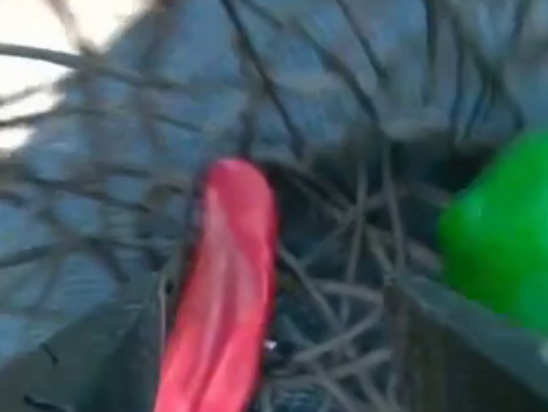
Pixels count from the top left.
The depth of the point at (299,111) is 0.20 m.
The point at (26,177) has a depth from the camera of 0.21 m.
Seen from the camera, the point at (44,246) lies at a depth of 0.21 m.
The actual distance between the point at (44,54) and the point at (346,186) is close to 0.13 m.
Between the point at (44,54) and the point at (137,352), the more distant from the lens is the point at (44,54).
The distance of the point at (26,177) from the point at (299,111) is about 0.11 m.
